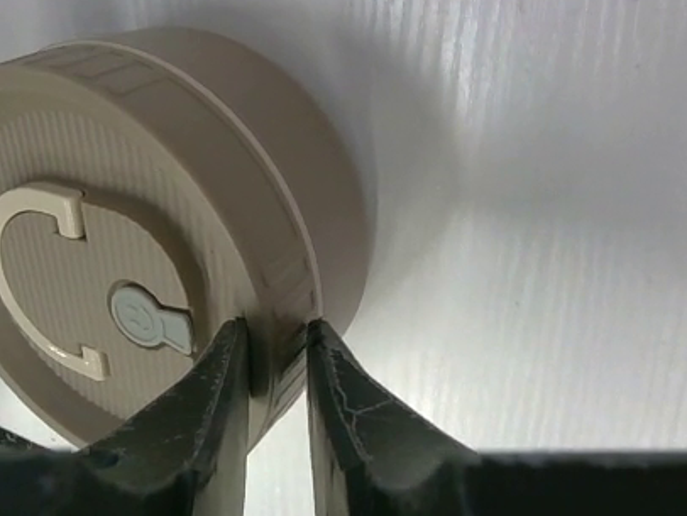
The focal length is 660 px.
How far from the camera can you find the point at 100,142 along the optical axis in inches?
5.33

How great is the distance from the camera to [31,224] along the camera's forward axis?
0.152m

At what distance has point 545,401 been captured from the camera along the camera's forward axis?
0.187m

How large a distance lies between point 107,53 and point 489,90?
0.087 m

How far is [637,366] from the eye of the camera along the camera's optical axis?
172 mm

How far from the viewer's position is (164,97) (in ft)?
0.435

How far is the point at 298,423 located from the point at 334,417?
0.490 ft

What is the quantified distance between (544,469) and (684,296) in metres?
0.142

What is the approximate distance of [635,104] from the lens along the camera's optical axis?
14.5cm

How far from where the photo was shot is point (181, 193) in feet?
0.432

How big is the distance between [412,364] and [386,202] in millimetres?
52

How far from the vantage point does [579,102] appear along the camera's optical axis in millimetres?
150

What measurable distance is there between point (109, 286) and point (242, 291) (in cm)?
3.9

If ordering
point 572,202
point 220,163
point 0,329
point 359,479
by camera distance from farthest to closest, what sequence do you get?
point 0,329, point 572,202, point 220,163, point 359,479

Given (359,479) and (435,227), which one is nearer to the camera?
(359,479)

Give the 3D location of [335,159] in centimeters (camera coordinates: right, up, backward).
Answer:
(-0.2, 2.5, -16.6)

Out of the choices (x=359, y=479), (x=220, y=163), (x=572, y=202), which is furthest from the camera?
(x=572, y=202)

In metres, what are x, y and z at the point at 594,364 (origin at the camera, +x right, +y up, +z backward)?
(0.064, -0.028, -0.176)

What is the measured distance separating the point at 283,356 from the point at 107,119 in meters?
0.061

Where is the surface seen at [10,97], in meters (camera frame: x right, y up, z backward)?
(-0.073, 0.035, -0.139)

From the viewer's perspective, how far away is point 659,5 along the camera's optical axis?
13.6 cm

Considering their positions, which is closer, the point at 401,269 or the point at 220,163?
the point at 220,163

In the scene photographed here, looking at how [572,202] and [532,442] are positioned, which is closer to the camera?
[572,202]
